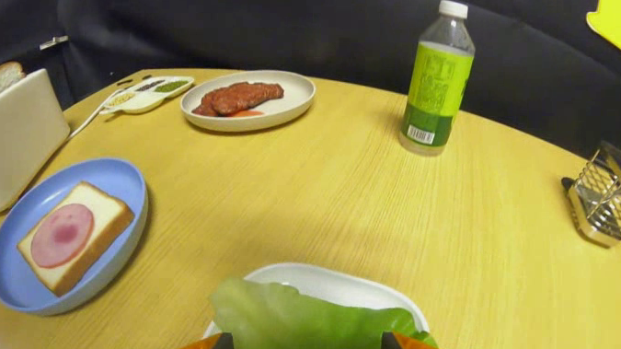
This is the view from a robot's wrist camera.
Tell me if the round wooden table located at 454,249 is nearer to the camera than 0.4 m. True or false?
true
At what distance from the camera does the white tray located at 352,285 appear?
Relative to the camera, the white tray located at 352,285 sits at a depth of 0.201 m.
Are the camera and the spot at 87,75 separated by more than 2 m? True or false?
false
